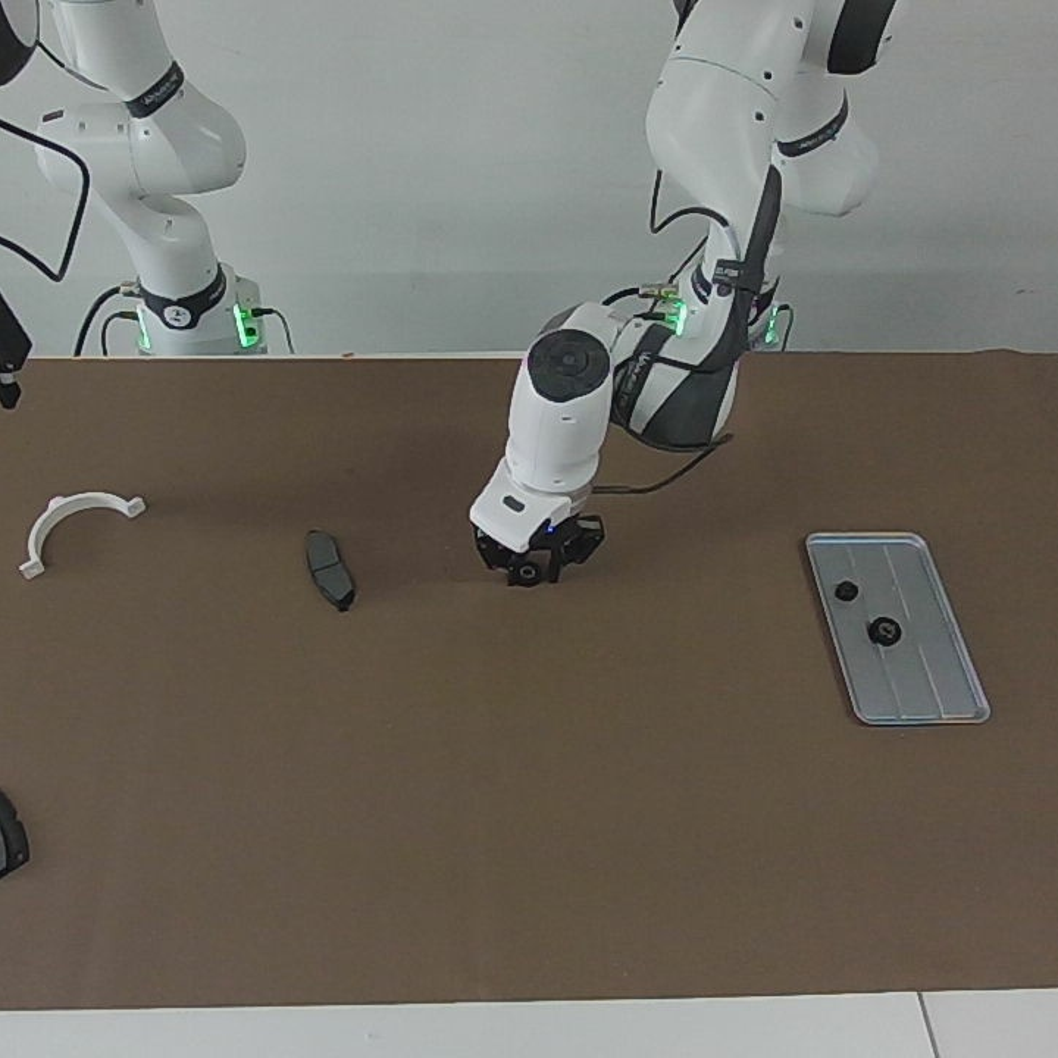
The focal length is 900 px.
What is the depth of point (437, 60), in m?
1.548
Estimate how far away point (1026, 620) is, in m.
1.016
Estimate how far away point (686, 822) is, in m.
0.875
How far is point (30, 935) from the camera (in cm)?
80.4
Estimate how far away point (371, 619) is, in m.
1.001
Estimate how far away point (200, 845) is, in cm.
85.2
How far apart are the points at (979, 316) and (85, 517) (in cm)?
196.5
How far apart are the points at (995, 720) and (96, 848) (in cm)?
91.2
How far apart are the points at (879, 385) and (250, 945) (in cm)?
102.6
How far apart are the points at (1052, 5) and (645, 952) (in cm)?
166.0
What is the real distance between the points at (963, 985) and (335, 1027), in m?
0.550
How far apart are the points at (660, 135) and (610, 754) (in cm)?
58.5
